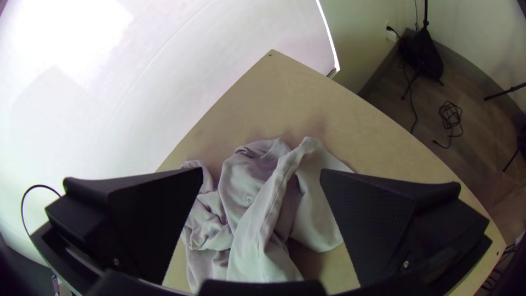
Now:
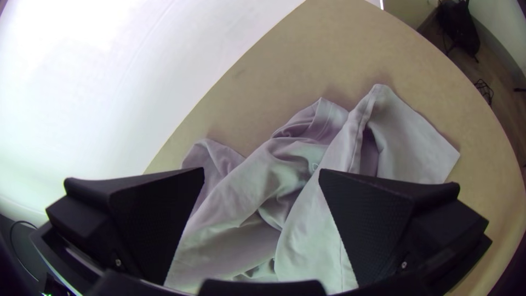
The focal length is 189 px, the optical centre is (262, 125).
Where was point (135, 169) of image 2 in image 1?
hidden
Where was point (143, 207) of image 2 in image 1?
on the gripper
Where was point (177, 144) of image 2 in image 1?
hidden
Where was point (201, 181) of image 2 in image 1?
on the gripper
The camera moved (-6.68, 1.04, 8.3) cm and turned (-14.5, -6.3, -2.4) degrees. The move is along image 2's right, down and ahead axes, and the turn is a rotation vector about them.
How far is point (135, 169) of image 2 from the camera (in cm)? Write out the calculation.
In image 1: hidden, so can't triangulate
Depth by eye ≈ 56.4 cm
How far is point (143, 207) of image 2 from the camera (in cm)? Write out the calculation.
In image 1: it moves with the camera, so can't triangulate
Depth by eye ≈ 5.2 cm
